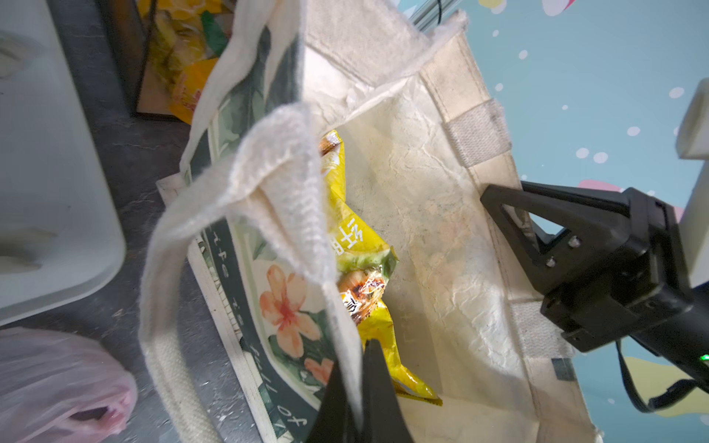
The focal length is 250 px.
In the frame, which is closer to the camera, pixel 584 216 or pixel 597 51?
pixel 584 216

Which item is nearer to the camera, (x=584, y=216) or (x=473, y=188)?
(x=584, y=216)

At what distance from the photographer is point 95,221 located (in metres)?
0.204

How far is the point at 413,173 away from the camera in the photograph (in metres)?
0.197

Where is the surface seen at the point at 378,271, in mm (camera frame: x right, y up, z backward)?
(13, -36, -165)

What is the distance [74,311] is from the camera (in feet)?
0.611

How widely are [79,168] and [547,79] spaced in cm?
69.6

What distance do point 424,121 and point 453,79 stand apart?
0.029 metres

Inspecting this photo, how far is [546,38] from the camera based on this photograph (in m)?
0.476

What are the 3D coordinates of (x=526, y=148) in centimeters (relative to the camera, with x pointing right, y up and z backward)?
(35.0, 12.8, -52.0)

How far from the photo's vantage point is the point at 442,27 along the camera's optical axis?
0.118 meters

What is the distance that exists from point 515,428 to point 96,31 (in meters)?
0.514

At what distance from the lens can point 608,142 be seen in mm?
444

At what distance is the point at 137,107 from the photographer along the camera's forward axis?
0.242m

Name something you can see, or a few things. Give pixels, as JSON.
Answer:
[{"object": "white handle", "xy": [269, 184]}]

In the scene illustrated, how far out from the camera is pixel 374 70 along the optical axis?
0.344ft

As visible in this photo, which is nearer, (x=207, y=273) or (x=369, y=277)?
(x=369, y=277)

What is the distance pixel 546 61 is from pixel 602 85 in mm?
102
